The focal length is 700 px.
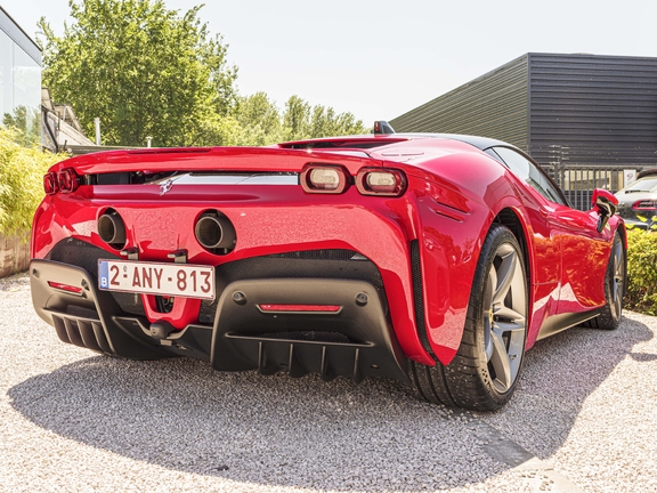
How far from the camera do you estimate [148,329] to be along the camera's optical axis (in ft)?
9.27

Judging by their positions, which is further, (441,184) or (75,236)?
(75,236)

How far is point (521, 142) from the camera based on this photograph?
84.5 ft

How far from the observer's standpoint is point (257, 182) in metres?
2.66

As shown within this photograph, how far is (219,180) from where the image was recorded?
2.80 m

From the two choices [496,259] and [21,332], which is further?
[21,332]

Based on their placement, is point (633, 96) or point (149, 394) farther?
point (633, 96)

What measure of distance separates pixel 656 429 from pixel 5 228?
263 inches

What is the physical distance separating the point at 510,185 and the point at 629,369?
1452mm

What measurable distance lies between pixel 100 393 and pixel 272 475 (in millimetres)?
1237

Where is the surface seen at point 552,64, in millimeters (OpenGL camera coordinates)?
(7916, 6426, -24844)

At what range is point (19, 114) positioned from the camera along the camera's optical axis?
1447 centimetres

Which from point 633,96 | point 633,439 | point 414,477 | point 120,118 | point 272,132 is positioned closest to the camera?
point 414,477

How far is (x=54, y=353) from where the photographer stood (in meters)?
3.98

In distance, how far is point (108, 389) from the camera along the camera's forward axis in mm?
3221

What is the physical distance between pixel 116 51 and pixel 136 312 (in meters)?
37.8

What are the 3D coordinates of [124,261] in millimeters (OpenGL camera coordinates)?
(-816, -62, -2803)

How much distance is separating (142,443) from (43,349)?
1833 millimetres

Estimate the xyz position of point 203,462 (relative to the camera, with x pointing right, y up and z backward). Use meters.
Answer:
(-0.42, -0.73, -2.36)

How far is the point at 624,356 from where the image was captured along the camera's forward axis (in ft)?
13.7

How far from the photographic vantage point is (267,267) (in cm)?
257

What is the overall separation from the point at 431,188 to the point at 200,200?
2.87 ft

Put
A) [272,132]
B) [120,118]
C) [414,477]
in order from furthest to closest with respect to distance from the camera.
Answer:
1. [272,132]
2. [120,118]
3. [414,477]
